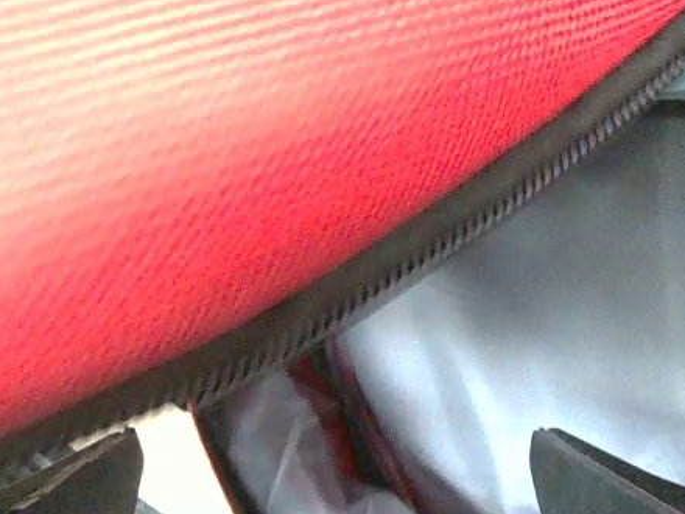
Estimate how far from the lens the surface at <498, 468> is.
It's about 9.8 in away.
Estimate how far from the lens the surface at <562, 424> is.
It's about 9.4 in away.
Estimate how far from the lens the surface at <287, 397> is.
It's about 11.1 in away.
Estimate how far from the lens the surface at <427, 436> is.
It's about 10.4 in away.
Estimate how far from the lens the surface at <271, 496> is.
It's about 9.9 in away.
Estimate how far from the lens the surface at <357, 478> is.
It's about 10.4 in away.
